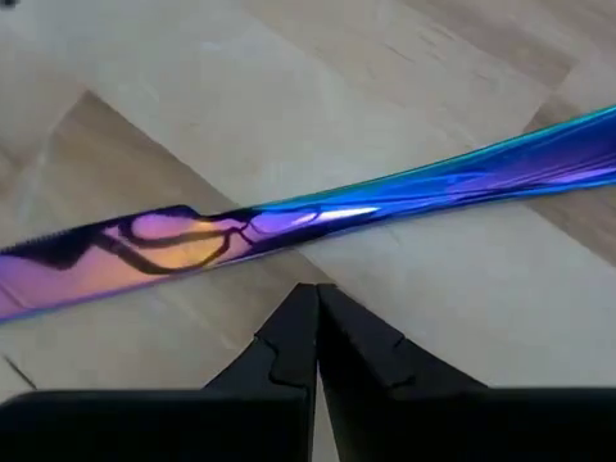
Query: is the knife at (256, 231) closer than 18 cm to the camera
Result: yes
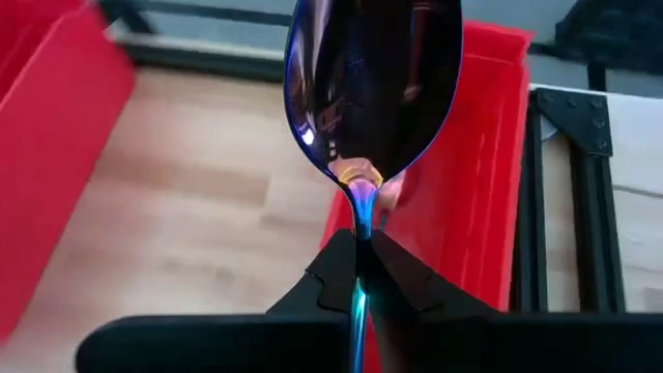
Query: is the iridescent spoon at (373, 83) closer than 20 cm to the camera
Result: yes
